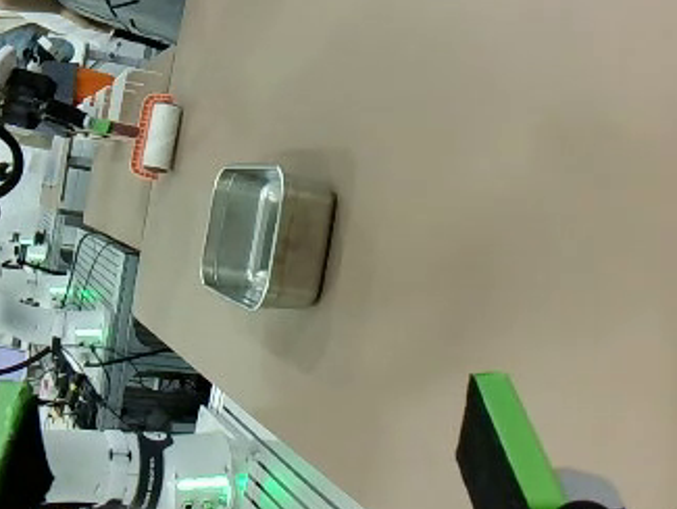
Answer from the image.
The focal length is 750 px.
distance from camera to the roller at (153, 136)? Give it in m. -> 1.110
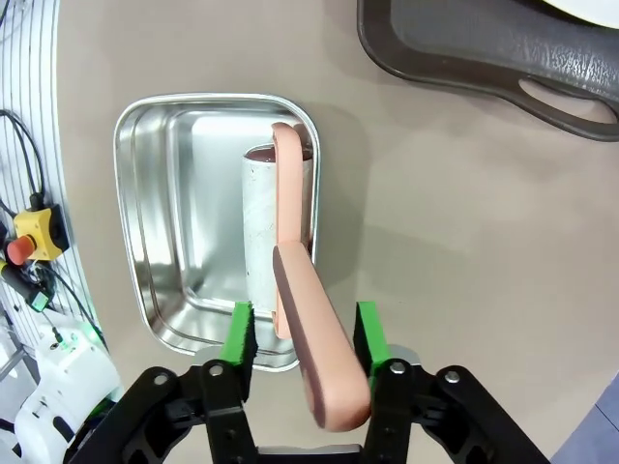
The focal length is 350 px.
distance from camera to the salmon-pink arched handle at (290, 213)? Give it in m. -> 0.182
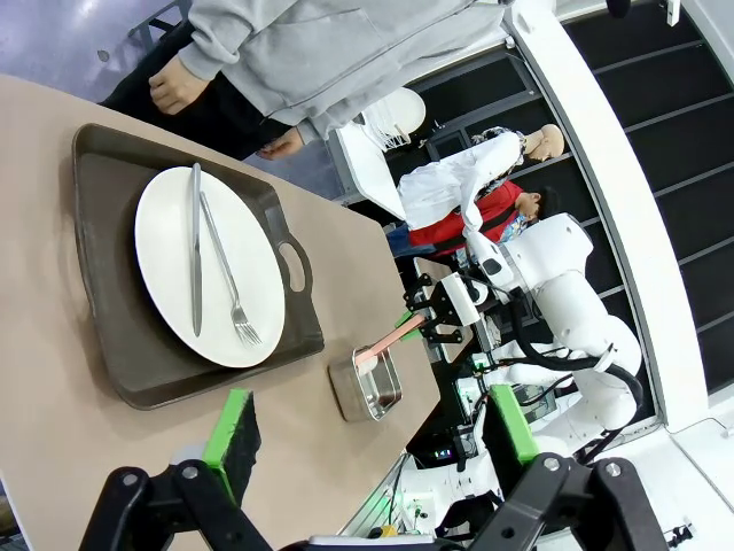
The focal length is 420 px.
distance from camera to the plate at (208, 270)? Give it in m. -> 0.472
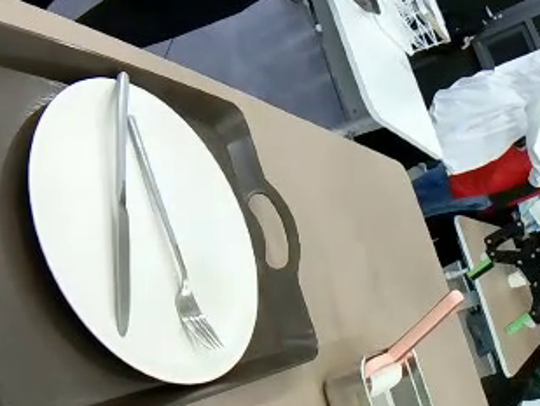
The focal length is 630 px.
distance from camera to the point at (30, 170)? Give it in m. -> 0.407
